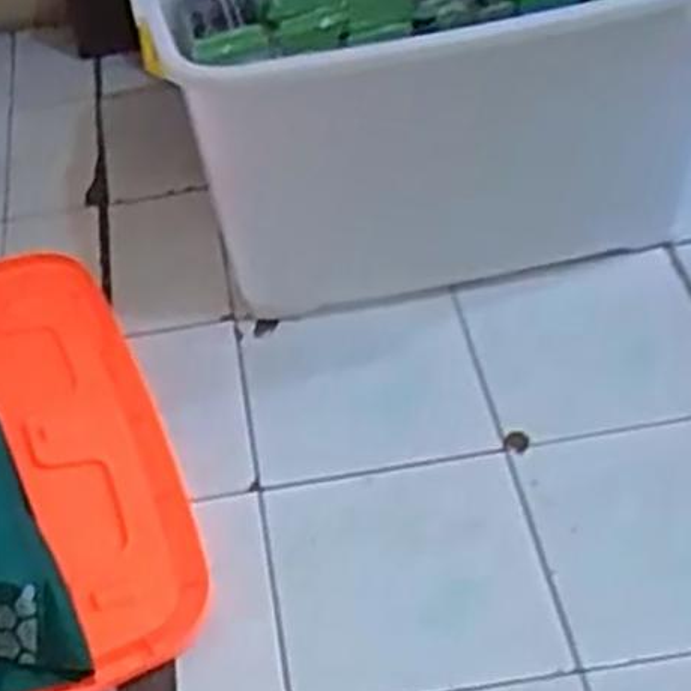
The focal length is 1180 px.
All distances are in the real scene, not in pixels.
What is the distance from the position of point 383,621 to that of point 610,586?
244mm

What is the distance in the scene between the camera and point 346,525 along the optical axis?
1.362 m

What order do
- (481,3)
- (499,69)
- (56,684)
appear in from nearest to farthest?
(56,684) < (499,69) < (481,3)

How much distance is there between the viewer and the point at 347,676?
1.219 metres

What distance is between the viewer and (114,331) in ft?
5.033

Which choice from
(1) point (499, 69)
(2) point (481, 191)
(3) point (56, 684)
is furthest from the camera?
(2) point (481, 191)

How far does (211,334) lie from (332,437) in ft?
0.767

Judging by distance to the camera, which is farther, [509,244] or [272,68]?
[509,244]

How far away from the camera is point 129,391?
1478 mm

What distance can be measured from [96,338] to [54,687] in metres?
0.496

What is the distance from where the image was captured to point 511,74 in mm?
1339

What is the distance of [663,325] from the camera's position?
152.4 centimetres

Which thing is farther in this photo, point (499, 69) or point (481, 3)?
point (481, 3)

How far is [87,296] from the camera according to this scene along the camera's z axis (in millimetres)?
1581

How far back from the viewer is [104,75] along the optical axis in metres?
1.894

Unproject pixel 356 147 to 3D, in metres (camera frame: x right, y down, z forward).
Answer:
(0.012, -0.228, 1.381)

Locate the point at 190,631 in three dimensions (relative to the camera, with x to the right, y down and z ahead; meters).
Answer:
(-0.164, 0.302, 1.234)

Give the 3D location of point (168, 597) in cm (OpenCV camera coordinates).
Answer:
(-19.2, 27.4, 127.5)

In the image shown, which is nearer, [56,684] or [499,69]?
[56,684]

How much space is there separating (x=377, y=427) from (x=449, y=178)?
31.3 centimetres

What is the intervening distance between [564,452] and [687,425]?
0.149m

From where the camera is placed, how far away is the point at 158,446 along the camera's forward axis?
55.94 inches

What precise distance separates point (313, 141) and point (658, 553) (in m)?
0.596
